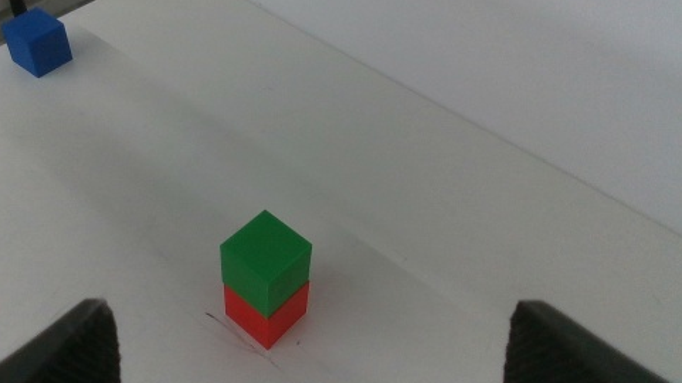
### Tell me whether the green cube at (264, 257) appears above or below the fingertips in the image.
Above

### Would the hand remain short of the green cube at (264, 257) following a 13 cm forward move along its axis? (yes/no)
Yes

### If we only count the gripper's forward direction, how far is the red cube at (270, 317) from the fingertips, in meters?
Approx. 0.329 m

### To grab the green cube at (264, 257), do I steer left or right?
Left

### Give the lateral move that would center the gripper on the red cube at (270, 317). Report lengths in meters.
Left: 0.015 m

